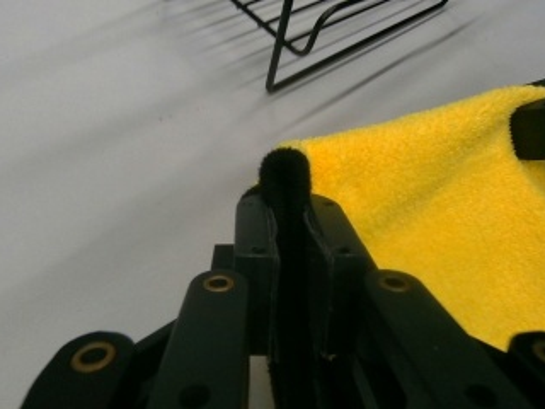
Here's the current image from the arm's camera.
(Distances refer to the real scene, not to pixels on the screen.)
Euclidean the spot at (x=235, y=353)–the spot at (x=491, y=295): 12.2 centimeters
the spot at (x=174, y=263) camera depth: 15.4 centimeters
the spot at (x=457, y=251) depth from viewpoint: 14.4 centimeters
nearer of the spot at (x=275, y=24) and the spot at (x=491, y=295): The spot at (x=491, y=295)
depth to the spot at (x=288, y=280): 9.1 centimeters
